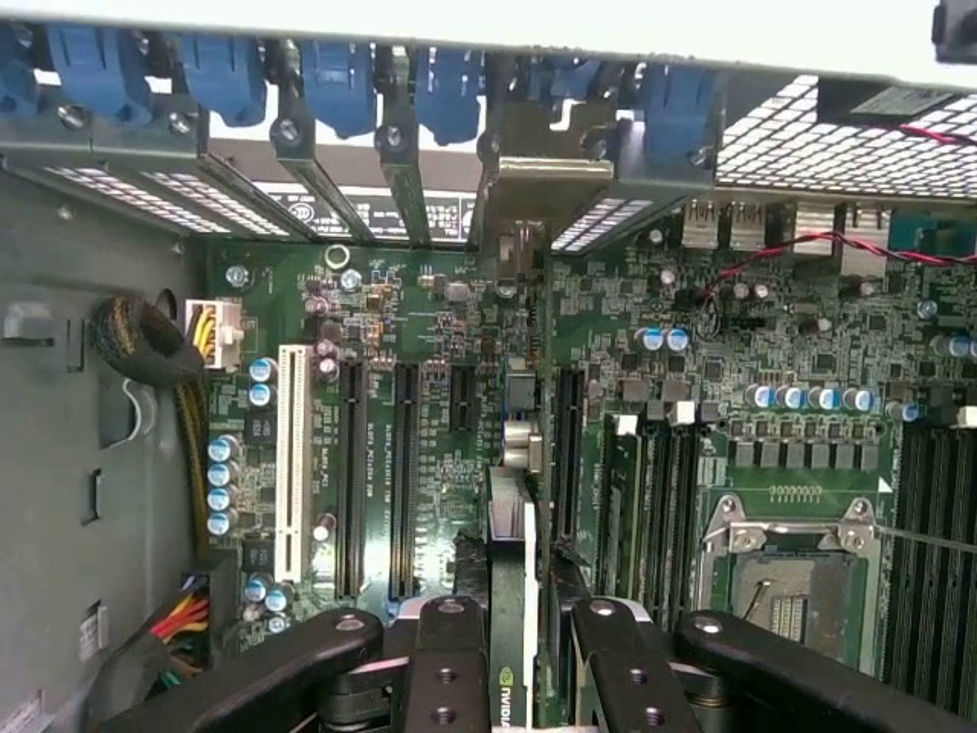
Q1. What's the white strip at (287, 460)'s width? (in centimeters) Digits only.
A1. 1.3

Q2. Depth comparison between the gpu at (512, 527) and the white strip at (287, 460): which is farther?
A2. white strip

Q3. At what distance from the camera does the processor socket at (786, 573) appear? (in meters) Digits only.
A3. 0.241

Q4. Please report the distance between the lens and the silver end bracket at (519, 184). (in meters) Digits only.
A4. 0.124

